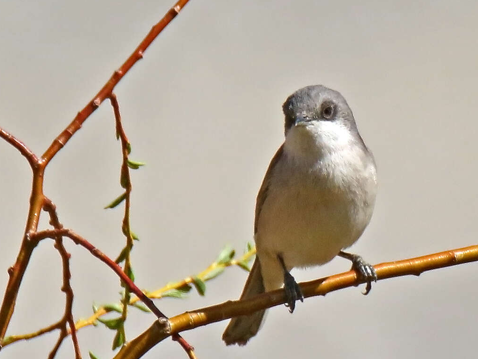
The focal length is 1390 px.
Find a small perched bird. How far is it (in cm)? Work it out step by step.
Location: (308, 200)
Opposite edges: (246, 342), (342, 97)
Apparent span = √((342 - 246)² + (342 - 97)²) = 263 px
Real span ≈ 11.0 cm
Distance from the camera = focal length · real span / apparent span = 1390 · 11.0 / 263 = 58.1 cm
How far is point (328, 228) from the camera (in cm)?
57.1
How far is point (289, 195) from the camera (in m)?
0.578
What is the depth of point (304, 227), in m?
0.574
